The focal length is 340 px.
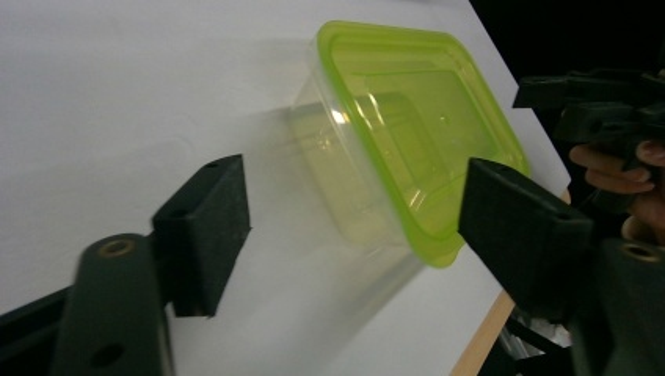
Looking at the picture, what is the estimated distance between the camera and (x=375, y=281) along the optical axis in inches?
6.86

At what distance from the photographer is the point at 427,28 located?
1.137 ft

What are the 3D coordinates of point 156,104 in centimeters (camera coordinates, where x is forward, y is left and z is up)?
(13.7, 7.2, 3.4)

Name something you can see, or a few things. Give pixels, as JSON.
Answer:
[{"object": "container", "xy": [400, 133]}]

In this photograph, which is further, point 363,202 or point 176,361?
point 363,202

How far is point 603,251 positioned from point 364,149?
8.0 centimetres

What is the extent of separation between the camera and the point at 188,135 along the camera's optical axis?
14.1 centimetres

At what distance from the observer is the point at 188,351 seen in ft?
0.36

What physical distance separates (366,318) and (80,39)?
16.6 cm

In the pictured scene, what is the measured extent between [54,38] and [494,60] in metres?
0.47

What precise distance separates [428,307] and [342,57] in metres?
0.14

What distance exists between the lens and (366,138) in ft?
0.43

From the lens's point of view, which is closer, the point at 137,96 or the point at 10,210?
the point at 10,210

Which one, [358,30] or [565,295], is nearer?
[565,295]

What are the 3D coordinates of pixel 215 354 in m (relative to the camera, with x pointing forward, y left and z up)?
(0.116, 0.040, -0.057)

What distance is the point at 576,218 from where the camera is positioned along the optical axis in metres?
0.07

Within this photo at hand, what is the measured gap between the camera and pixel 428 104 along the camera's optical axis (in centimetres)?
18.3

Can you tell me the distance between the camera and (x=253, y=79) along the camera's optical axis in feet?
0.57
